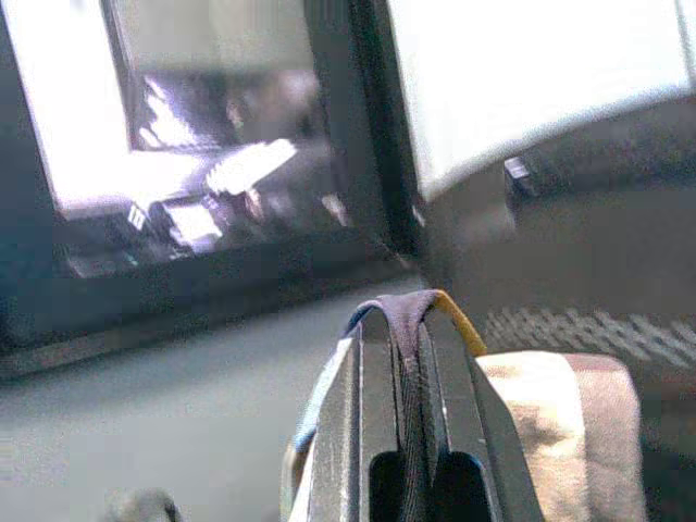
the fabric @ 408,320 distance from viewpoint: 10 cm
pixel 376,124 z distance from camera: 71 cm
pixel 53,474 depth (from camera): 50 cm
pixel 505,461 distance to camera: 7 cm
